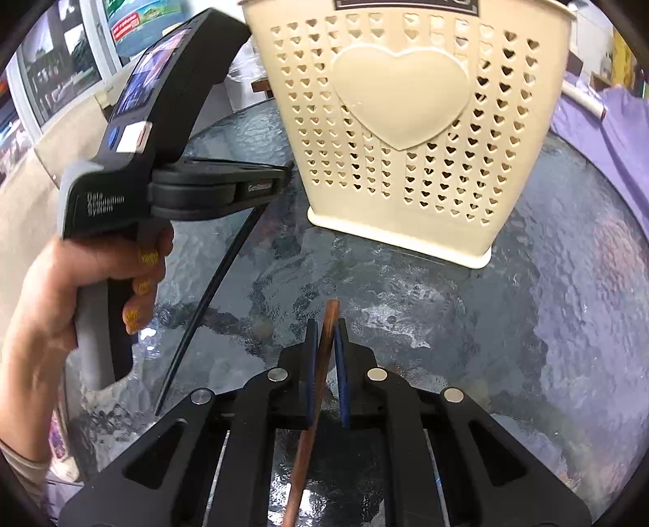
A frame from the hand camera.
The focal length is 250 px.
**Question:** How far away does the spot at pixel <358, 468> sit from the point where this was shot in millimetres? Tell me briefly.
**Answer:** Estimated at 89 mm.

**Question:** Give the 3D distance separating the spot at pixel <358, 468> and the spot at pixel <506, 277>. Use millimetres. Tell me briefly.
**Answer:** roughly 146 mm

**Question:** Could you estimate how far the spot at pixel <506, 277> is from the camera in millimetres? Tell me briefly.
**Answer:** Its depth is about 135 mm.

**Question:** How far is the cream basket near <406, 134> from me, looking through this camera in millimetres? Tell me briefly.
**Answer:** It's about 97 mm away.

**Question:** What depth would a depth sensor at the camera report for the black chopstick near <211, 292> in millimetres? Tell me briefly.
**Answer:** I'd say 163 mm.

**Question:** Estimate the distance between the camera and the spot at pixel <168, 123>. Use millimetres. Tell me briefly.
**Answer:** About 72 mm.

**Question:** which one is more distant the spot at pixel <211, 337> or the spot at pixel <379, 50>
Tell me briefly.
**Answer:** The spot at pixel <211, 337> is further away.

